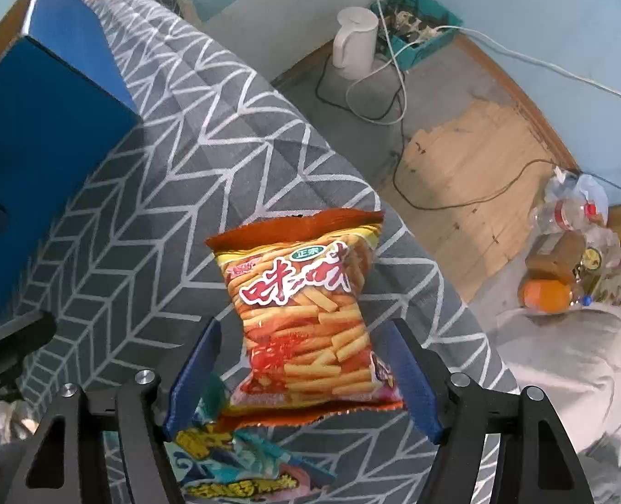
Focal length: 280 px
true distance the white kettle at (354, 41) to the teal packet at (239, 467) = 0.899 m.
true distance the surface at (411, 132) to the surface at (217, 85) = 0.838 m.
true distance the surface at (513, 90) to the surface at (346, 222) = 1.196 m.
true distance the surface at (387, 240) to the surface at (107, 273) = 0.170 m.
farther target (the teal packet at (239, 467), the white kettle at (354, 41)) = The white kettle.
depth of the surface at (411, 132) = 0.829 m.
